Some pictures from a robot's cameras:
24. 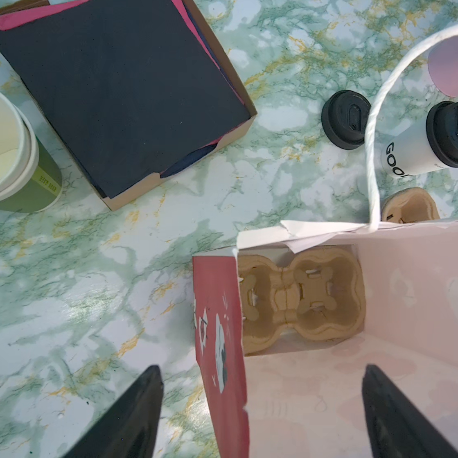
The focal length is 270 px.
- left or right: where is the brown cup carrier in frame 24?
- Right
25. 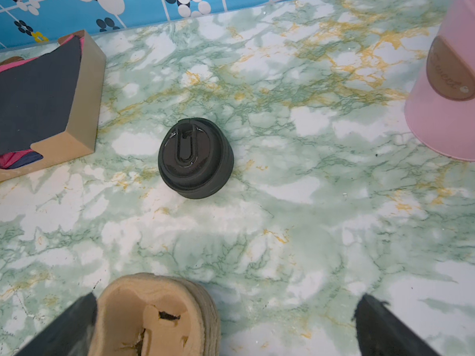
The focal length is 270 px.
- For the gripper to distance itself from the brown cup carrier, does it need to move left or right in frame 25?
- Right
